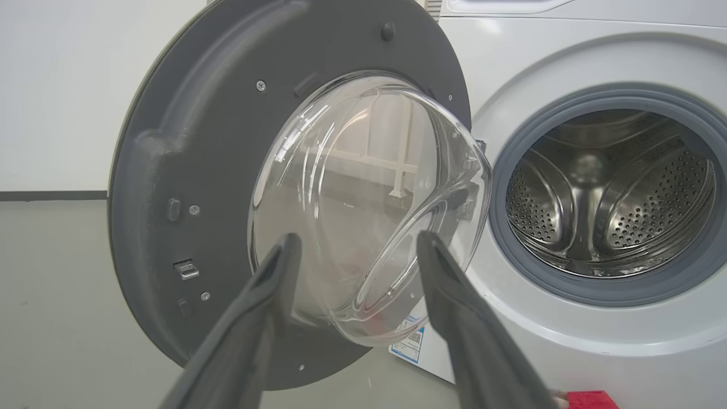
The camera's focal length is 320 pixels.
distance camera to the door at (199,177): 23.6 centimeters
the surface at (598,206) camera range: 79.6 centimeters
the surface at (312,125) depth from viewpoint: 28.7 centimeters
